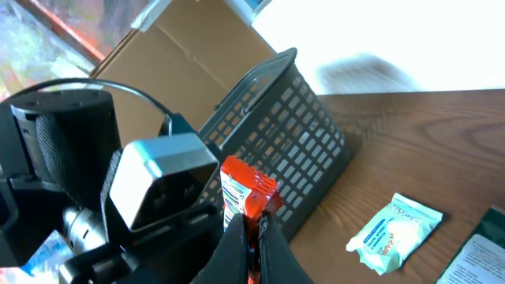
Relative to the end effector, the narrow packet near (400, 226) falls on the right.
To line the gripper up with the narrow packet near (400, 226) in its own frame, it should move 0.22 m to the right and 0.20 m down.
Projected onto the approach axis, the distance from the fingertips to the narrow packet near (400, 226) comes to 0.22 m.
